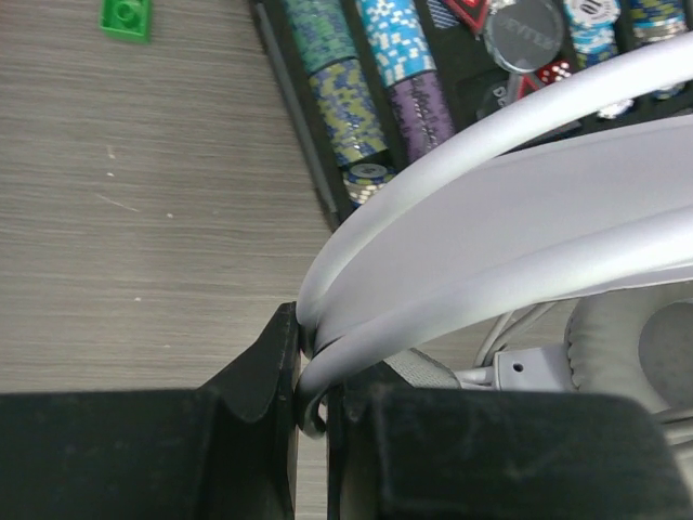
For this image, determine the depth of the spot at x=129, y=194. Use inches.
Close to 14.3in.
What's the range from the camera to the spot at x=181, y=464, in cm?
Roughly 3.5cm.
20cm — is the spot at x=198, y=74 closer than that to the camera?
No
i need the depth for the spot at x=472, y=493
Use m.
0.030m or so.
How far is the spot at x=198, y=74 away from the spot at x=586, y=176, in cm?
34.8cm or so.
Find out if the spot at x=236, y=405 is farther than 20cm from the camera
No
